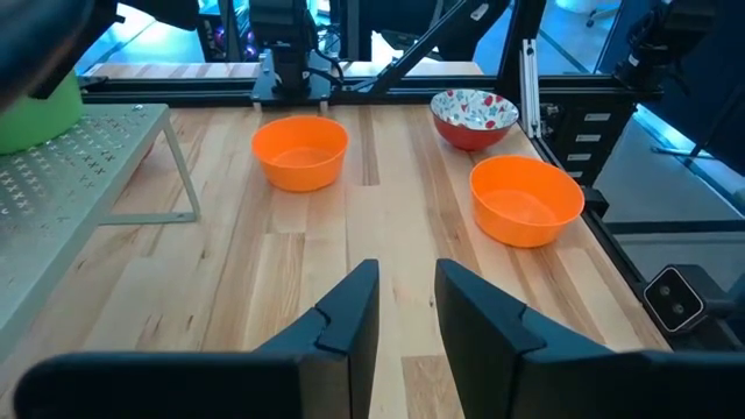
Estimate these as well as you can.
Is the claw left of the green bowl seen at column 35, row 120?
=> No.
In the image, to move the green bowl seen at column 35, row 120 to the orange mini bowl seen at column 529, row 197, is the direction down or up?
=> Down.
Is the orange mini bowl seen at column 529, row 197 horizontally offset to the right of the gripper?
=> Yes.
